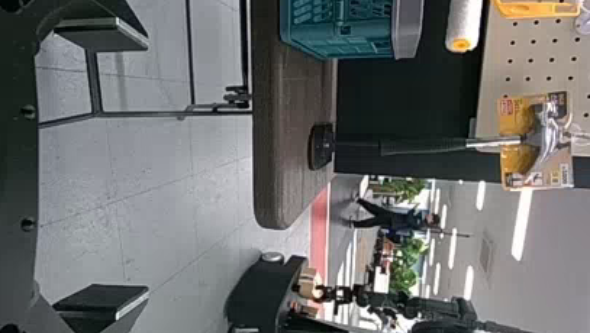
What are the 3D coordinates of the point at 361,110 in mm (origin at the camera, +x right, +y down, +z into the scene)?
(142, -119, 666)

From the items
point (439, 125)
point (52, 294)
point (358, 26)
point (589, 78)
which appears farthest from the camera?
point (52, 294)

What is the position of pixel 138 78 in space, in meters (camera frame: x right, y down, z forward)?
(-0.498, -0.280, 1.009)

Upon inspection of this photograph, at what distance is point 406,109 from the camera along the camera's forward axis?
2.066ft

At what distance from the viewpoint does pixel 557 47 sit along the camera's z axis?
48.2 cm

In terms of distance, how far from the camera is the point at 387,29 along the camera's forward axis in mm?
297

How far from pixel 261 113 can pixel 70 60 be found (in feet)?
2.528

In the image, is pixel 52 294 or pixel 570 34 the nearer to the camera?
pixel 570 34

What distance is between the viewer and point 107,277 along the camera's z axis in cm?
94.9

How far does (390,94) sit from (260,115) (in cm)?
39.3

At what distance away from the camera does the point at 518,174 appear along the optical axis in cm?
47.3

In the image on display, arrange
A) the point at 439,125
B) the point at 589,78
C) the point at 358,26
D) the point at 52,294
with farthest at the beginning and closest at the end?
1. the point at 52,294
2. the point at 439,125
3. the point at 589,78
4. the point at 358,26

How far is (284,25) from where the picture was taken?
320 mm

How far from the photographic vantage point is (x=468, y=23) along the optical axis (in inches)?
16.98

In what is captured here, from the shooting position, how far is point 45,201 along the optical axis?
2.575 ft

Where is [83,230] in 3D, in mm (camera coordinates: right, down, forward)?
(-584, 179, 876)

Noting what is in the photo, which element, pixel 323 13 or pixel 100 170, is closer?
pixel 323 13

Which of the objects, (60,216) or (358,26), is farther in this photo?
(60,216)

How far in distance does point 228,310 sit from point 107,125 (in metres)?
1.180

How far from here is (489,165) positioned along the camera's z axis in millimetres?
614

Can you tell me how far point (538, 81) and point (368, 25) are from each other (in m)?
0.380

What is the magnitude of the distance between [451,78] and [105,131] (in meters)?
0.920

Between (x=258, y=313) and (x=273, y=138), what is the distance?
5.193ft
